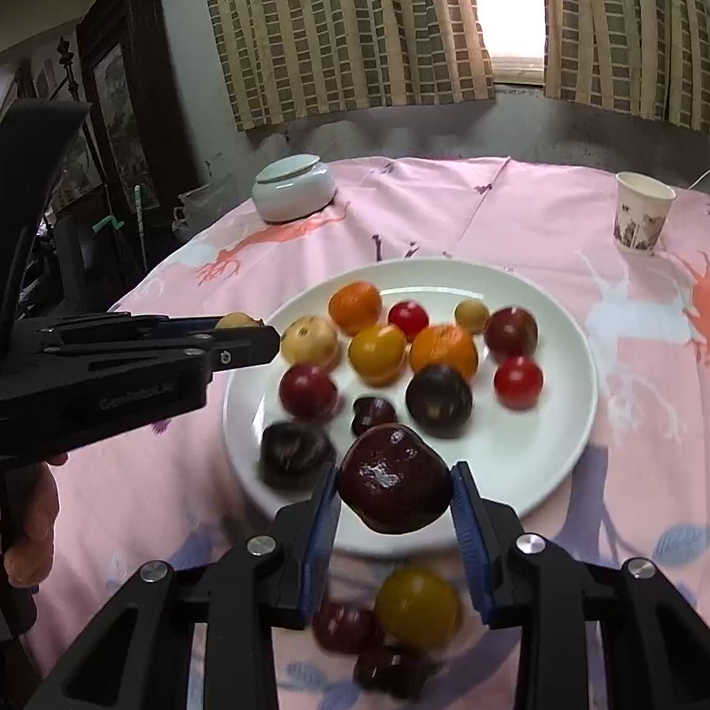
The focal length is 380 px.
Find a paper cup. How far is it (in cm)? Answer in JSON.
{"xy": [646, 200], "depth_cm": 29.6}
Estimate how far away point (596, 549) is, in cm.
17.2
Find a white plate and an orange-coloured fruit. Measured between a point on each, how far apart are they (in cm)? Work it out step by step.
White plate: at (520, 455), depth ≈ 21.5 cm
Orange-coloured fruit: at (448, 344), depth ≈ 23.9 cm
Offset across the image ≈ 7.9 cm
Depth offset = 23.9 − 21.5 = 2.4 cm
Total distance = √(offset across the image² + depth offset²) = √(7.9² + 2.4²) = 8.3 cm
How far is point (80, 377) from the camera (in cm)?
7.2
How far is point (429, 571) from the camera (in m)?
0.161
